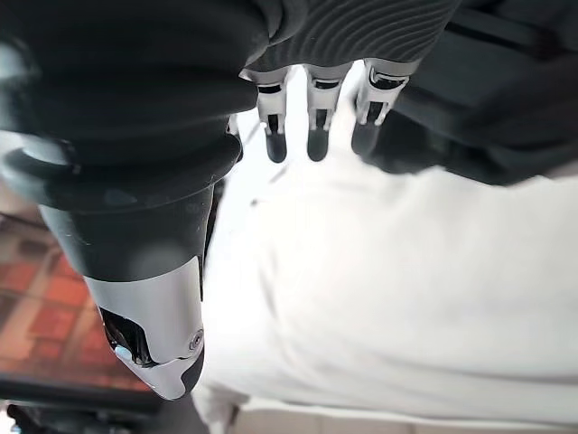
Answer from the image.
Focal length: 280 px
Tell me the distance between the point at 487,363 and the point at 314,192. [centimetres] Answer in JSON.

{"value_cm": 28.2}

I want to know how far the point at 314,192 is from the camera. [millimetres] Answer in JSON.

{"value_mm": 432}

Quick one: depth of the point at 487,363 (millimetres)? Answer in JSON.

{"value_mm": 242}

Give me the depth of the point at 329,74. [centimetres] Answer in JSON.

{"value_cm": 10.9}

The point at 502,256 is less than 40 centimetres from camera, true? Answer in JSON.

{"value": true}

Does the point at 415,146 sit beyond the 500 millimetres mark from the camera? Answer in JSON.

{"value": false}

